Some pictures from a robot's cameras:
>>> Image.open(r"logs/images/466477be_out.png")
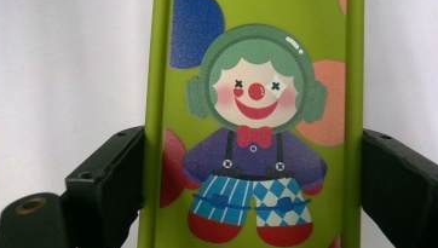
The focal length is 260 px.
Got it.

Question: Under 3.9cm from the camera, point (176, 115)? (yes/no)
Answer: No

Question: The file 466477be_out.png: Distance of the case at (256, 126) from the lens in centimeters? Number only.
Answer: 8

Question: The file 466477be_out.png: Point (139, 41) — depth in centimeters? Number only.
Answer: 16

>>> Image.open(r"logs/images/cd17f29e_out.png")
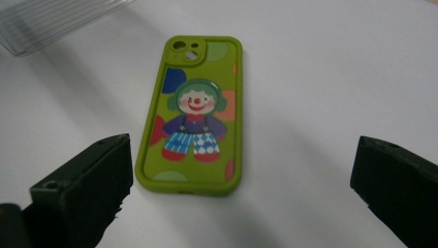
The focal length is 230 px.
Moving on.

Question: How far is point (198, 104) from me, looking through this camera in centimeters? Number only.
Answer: 18

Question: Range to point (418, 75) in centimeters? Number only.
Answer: 21

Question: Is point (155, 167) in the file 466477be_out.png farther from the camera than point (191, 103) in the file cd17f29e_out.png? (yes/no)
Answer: No

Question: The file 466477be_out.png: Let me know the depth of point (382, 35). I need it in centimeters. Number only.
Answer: 16

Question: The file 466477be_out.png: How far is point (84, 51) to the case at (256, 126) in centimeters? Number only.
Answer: 14

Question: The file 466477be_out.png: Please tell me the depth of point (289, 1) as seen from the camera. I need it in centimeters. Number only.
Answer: 8

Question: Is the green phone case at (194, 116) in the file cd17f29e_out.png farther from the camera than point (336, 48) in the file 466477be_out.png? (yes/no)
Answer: Yes

